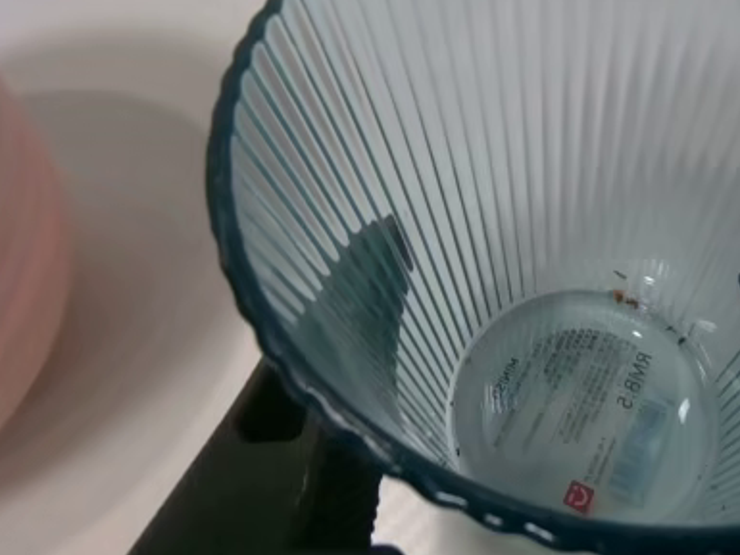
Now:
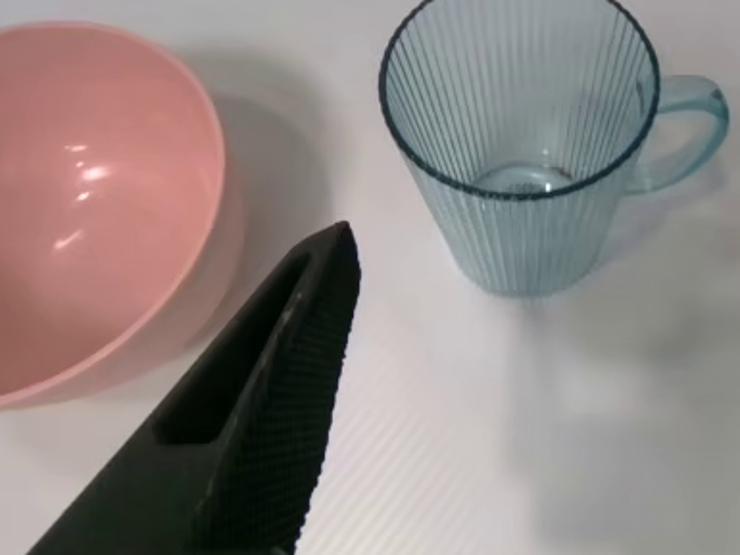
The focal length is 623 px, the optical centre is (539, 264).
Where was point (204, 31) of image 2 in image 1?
[142, 3]
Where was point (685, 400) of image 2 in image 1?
out of view
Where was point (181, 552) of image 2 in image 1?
on the gripper
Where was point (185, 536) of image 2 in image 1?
on the gripper
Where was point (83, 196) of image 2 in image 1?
out of view
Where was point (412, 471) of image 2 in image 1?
out of view
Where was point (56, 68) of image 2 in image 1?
out of view
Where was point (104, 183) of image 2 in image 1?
out of view
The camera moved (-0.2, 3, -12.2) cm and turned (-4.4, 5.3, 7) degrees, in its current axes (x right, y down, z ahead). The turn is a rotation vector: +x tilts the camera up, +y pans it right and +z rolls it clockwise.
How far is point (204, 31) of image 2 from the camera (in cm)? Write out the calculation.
In image 1: (142, 3)
Lens distortion: small
Without the rotation = (142, 3) rotated by (4.4, -5.3, -7) degrees = (3, -16)
Shift in x = 3 - 204 = -201 px
Pixels from centre = 3 - 539 = -536 px
Depth = (focal length * move right - pixels from centre * move ahead) / shift = (623 * (-0.2) - (-536) * (-12.2)) / (-201) = (-124.6 - 6539.2) / (-201) = -6663.8 / (-201) = 33.2 cm
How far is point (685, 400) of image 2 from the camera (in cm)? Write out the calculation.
In image 1: out of view, so can't triangulate
Estimated depth ≈ 25.5 cm
